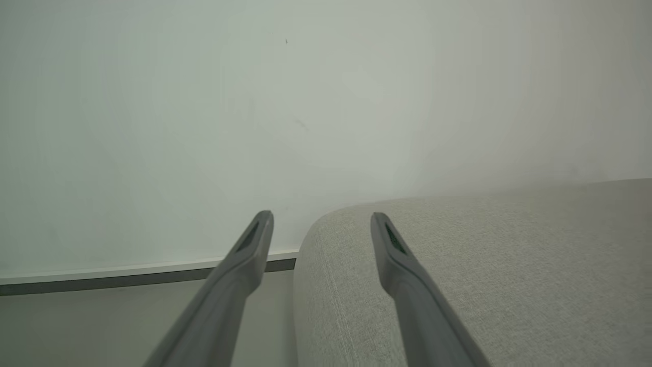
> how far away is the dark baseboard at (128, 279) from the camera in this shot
That's 674 millimeters.
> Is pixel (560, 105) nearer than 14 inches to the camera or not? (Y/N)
N
